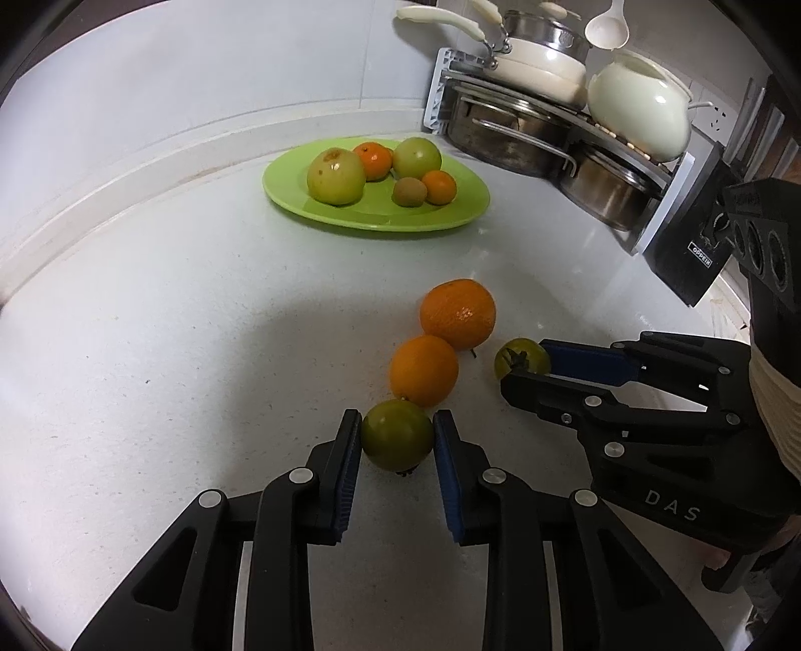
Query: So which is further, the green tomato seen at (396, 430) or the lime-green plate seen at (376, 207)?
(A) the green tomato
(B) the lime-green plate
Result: (B) the lime-green plate
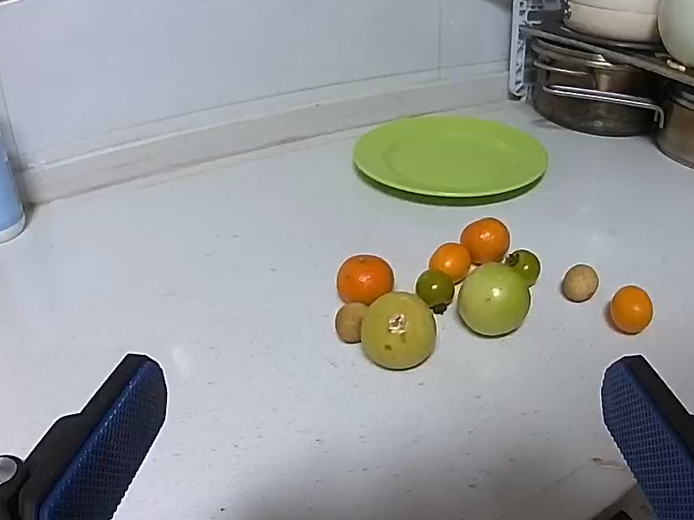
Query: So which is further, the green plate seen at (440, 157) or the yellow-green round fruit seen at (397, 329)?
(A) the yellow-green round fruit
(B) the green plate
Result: (B) the green plate
